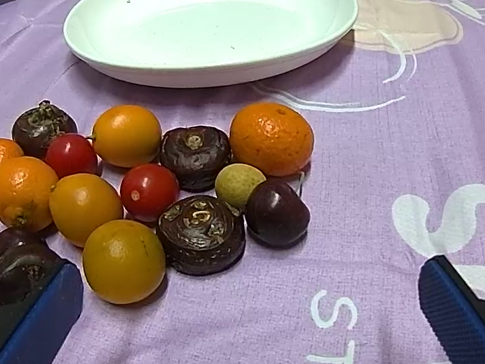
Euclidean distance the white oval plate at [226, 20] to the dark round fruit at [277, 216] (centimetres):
24.3
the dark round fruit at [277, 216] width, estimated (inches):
1.1
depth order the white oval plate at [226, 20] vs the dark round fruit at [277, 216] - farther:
white oval plate
